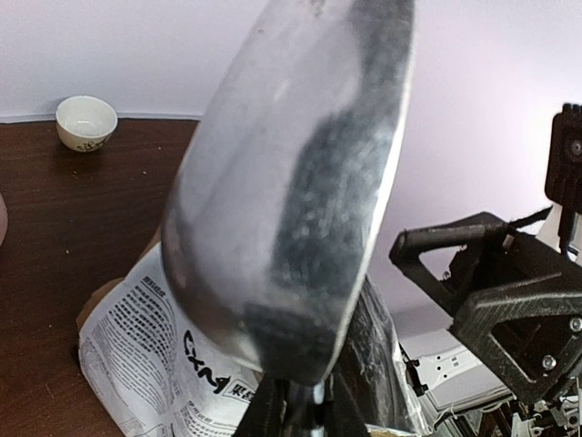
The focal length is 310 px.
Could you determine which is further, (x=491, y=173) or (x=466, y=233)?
(x=491, y=173)

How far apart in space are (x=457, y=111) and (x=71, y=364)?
778 mm

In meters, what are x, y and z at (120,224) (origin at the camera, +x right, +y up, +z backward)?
(-0.289, 0.005, -0.439)

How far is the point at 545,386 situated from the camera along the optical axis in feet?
0.32

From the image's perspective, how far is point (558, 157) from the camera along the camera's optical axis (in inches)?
4.86

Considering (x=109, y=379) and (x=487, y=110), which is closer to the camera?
(x=109, y=379)

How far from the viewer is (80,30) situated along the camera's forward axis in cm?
35.6

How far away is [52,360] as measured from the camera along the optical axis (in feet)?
0.87

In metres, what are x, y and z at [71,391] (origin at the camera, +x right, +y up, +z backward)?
(-0.274, -0.197, -0.261)

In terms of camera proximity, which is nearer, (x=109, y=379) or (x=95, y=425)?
(x=109, y=379)

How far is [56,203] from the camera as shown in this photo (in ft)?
1.23

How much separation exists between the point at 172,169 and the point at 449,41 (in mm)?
643

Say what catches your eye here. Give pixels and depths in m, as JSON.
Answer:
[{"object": "small white bowl", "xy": [86, 121], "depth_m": 0.455}]

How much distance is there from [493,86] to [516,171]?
17.7cm

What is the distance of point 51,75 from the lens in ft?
1.25

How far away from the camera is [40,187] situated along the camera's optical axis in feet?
1.19

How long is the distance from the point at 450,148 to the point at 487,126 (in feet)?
0.31

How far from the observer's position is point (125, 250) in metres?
0.42
